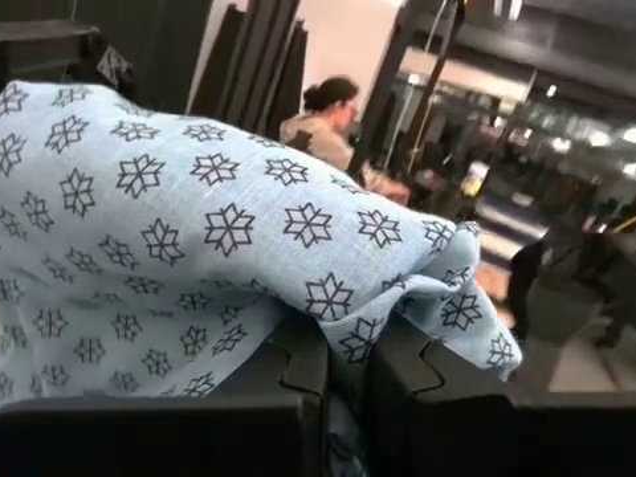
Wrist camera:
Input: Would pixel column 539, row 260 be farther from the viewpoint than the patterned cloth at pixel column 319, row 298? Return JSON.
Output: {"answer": true}
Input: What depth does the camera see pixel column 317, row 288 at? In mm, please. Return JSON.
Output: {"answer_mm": 81}
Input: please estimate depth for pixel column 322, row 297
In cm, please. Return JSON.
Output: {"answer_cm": 8.1}
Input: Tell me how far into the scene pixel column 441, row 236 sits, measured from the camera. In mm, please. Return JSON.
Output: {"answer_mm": 89}
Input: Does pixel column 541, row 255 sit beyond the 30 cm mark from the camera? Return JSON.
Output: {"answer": true}
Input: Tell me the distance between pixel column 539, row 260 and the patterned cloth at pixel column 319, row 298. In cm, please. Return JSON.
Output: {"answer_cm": 40.9}
